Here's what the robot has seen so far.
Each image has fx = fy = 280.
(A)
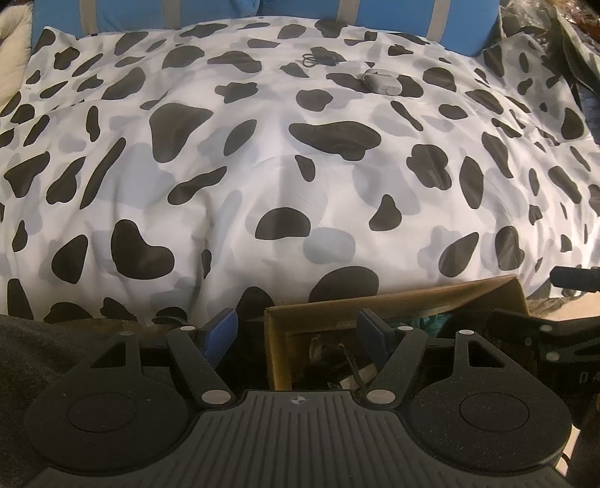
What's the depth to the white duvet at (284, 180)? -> The depth is 10.3 inches.
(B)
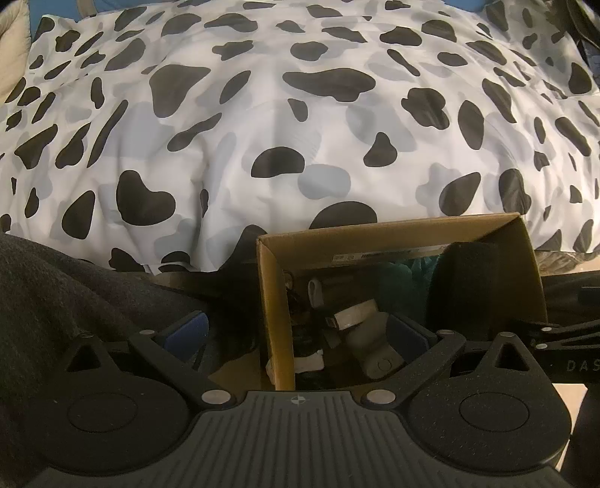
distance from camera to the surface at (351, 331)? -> 10.8 inches from the camera.
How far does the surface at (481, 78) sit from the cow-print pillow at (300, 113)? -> Approximately 11.9 inches.
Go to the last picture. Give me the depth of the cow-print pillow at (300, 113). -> Around 10.0 inches.
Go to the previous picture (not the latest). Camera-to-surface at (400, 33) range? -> Roughly 18.2 inches.
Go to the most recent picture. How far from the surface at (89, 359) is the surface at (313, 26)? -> Best guess: 19.3 inches.
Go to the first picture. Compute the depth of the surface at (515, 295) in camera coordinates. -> Its depth is about 8.9 inches.
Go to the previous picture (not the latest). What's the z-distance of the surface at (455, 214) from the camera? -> That's 11.0 inches.
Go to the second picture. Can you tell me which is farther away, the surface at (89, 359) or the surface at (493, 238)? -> The surface at (493, 238), it's more distant.
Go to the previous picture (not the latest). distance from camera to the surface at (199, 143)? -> About 10.9 inches from the camera.
